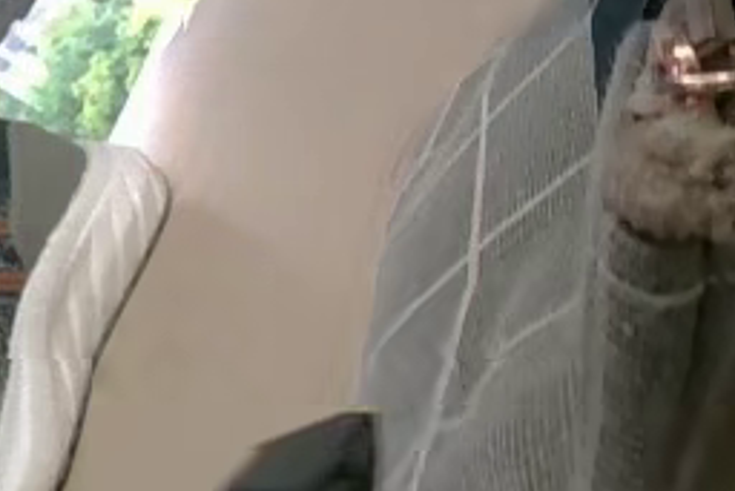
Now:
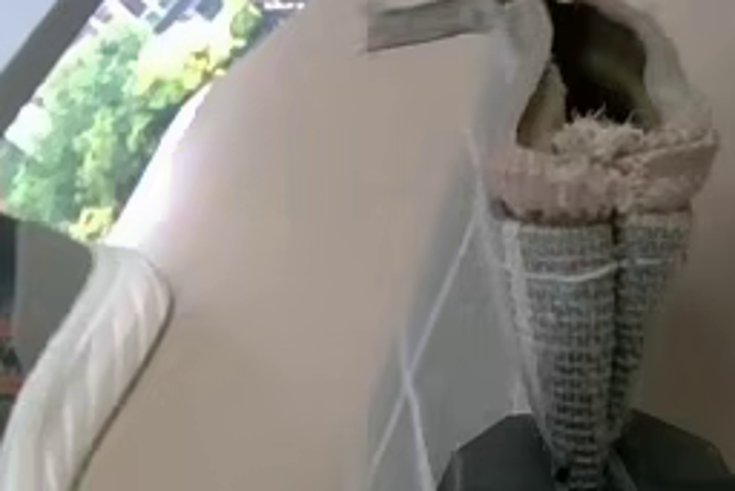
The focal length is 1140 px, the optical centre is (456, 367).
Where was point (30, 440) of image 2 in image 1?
[39, 337]
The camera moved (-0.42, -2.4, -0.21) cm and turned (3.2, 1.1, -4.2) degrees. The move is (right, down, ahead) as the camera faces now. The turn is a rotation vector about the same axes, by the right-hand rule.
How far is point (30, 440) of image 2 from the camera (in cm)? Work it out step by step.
In image 1: (39, 337)
Lens distortion: small
With the camera's turn undone = (39, 337) rotated by (-3.2, -1.1, 4.2) degrees = (15, 369)
Parallax in y = 369 − 440 = -71 px
Pixels from centre = 369 − 367 = 2 px
Depth = (focal length × move down − pixels from centre × move ahead) ÷ parallax = (1140 × (-2.4) − 2 × (-0.21)) ÷ (-71) = (-2736 − (-0.42)) ÷ (-71) = -2735.58 ÷ (-71) = 38.5 cm
